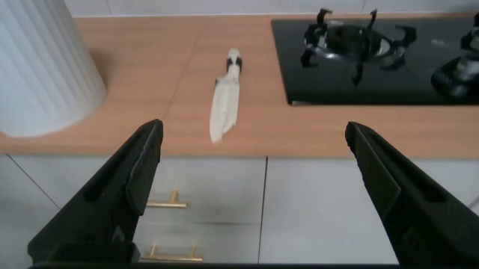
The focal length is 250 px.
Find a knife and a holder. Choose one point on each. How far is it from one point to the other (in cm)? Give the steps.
Knife: at (226, 97), depth ≈ 37.7 cm
Holder: at (41, 67), depth ≈ 31.9 cm
Difference across the image ≈ 24.1 cm
Depth difference = 37.7 - 31.9 = 5.8 cm
Total distance = √(difference across the image² + depth difference²) = √(24.1² + 5.8²) = 24.8 cm
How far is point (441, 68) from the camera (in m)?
0.455
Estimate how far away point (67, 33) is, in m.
0.340
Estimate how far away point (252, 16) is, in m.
0.656
